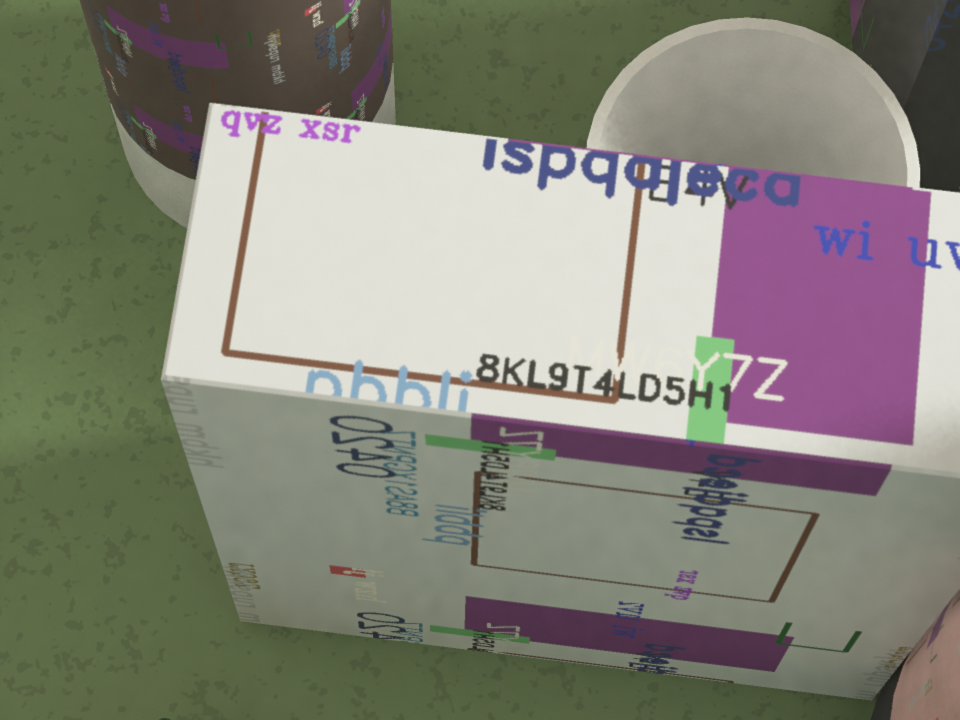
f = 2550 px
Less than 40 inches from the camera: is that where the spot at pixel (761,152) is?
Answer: yes
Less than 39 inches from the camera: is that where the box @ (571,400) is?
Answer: yes
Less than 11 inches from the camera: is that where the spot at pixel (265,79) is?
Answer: no
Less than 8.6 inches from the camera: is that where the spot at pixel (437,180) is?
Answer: no
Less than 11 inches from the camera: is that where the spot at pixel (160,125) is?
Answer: no
